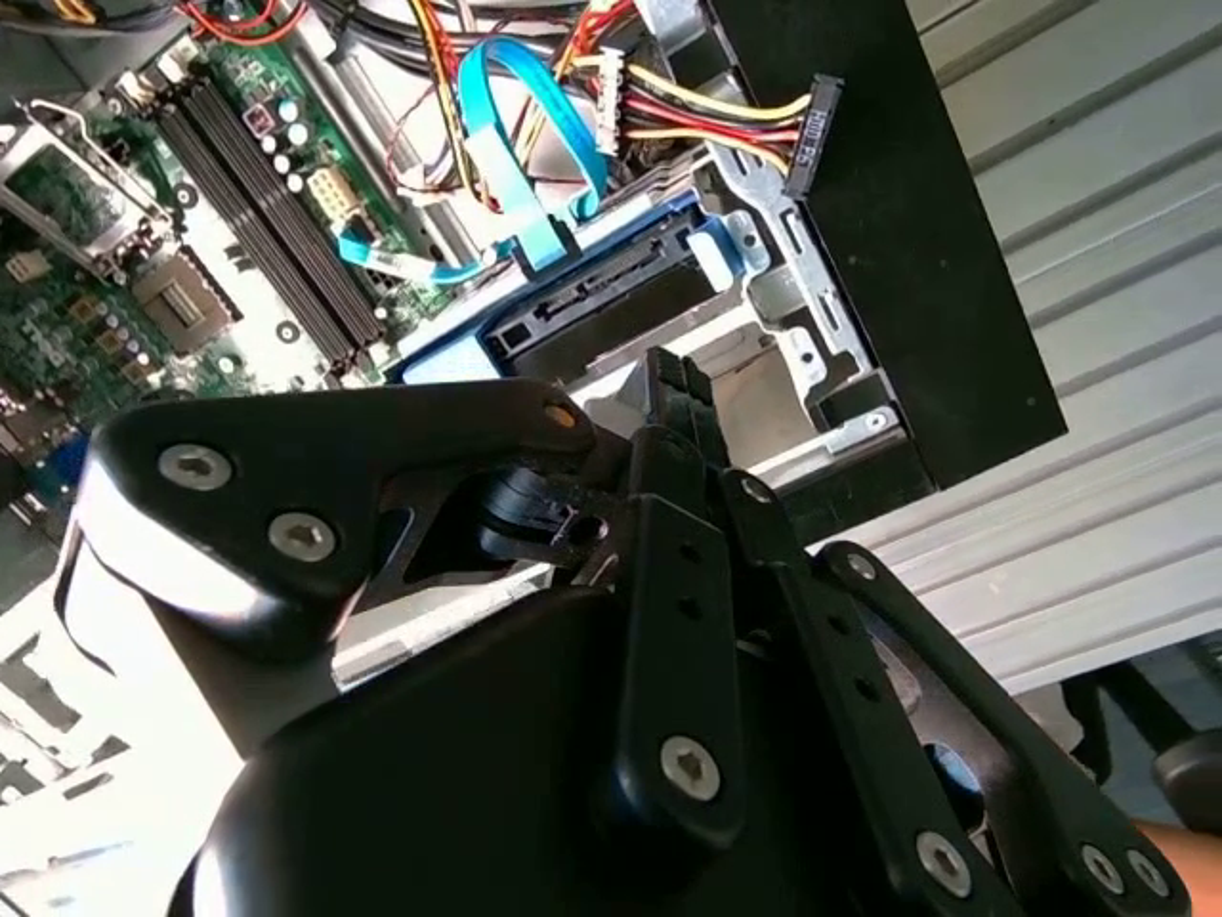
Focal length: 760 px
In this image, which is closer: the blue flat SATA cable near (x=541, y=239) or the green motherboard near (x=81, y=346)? The blue flat SATA cable.
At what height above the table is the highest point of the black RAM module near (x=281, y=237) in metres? 0.017m.
